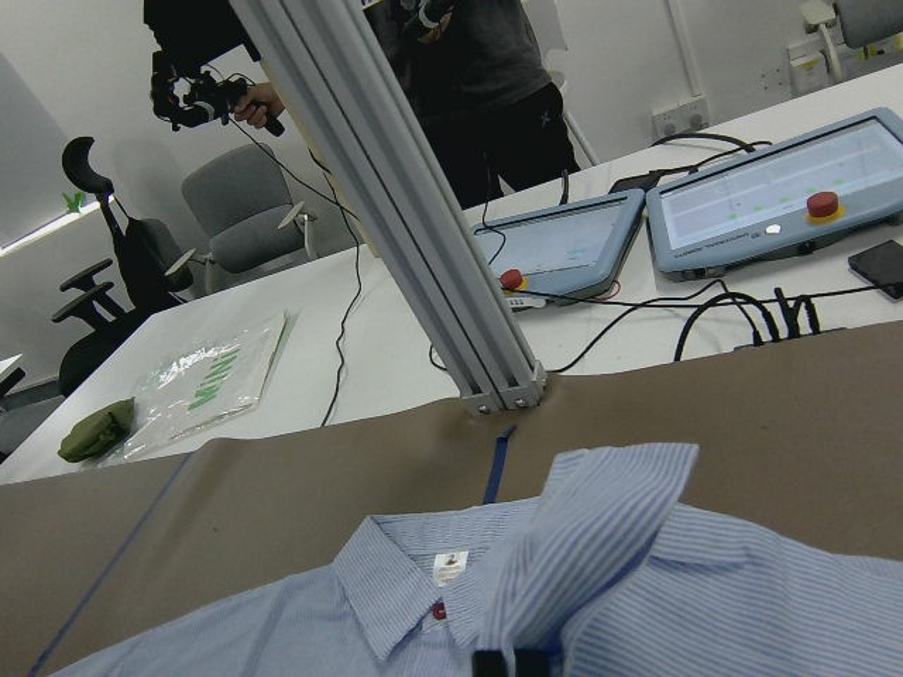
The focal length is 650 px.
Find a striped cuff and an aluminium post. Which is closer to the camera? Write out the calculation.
Striped cuff: at (593, 552), depth ≈ 18.5 cm
Aluminium post: at (395, 213), depth ≈ 43.7 cm
Depths: 18.5 < 43.7
Closer to the camera: striped cuff
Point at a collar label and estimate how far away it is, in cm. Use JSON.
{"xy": [447, 566], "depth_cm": 43.6}
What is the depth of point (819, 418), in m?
0.398
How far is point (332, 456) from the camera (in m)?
0.601
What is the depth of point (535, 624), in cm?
17.3
